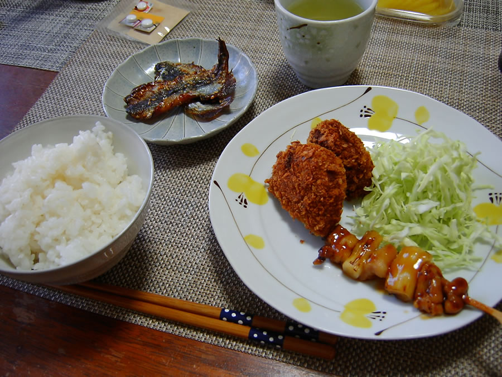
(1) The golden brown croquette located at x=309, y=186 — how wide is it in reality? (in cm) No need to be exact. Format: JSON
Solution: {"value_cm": 5}
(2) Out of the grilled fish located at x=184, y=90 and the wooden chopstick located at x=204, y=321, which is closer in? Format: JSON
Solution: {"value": "wooden chopstick"}
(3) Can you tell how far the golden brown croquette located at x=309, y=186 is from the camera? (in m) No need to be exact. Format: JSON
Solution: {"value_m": 0.36}
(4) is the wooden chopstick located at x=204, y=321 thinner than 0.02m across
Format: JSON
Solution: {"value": true}
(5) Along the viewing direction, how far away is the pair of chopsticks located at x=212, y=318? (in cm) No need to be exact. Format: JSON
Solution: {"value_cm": 35}
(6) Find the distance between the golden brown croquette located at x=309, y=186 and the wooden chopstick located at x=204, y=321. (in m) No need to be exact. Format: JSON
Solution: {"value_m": 0.12}
